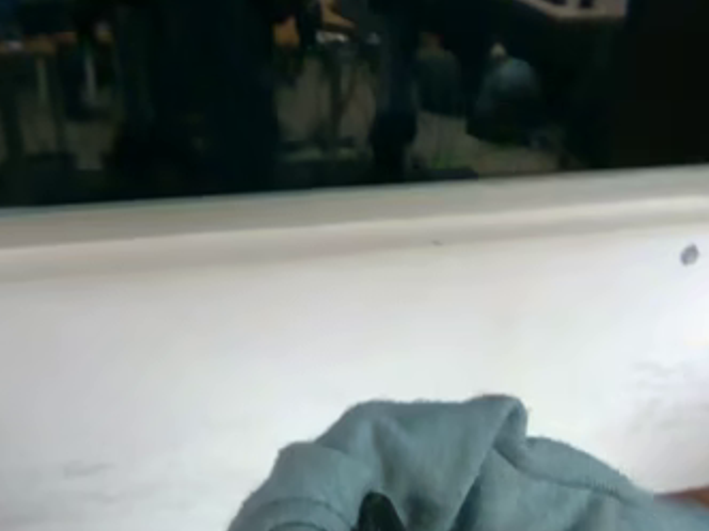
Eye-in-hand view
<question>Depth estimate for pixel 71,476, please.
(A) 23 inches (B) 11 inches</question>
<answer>(A) 23 inches</answer>
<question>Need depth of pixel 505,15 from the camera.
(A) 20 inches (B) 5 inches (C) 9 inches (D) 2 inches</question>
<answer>(A) 20 inches</answer>
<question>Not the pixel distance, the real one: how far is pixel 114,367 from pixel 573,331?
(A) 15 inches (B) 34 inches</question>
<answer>(A) 15 inches</answer>
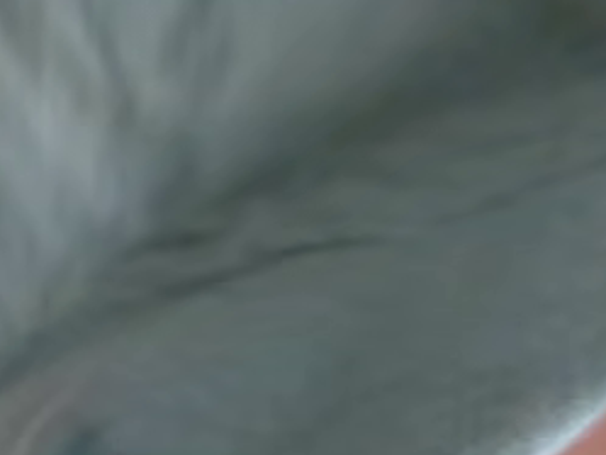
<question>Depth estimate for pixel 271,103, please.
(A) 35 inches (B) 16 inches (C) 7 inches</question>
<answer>(C) 7 inches</answer>
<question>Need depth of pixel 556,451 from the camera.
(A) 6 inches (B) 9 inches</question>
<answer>(B) 9 inches</answer>
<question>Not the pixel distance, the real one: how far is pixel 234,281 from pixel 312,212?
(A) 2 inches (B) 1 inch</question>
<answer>(B) 1 inch</answer>
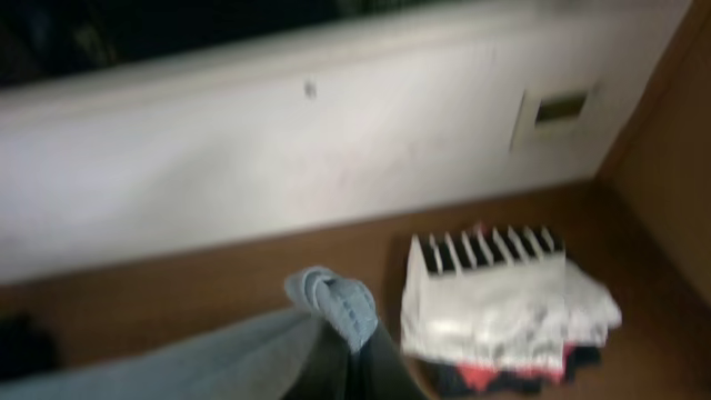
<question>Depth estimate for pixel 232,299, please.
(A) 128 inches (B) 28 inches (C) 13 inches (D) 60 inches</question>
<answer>(B) 28 inches</answer>
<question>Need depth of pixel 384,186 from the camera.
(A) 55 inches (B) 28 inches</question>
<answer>(B) 28 inches</answer>
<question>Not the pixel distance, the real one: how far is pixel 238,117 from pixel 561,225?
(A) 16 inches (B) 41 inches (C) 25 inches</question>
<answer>(C) 25 inches</answer>
